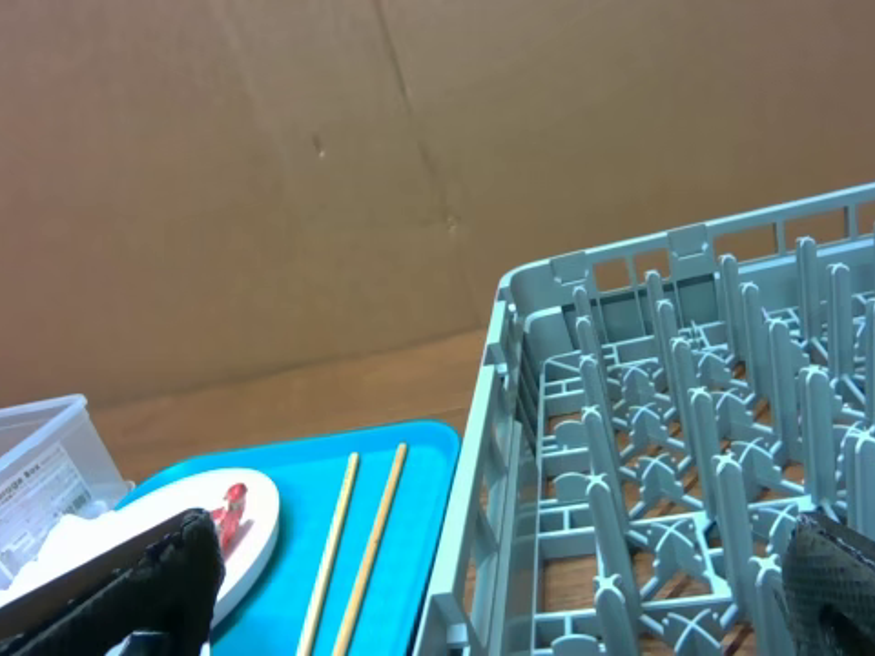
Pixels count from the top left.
- What distance along the pointing axis separates the jaws from the chopstick seen at 352,463?
- ~302 millimetres
- The chopstick seen at 352,463 is on the left or the right of the end effector?
- left
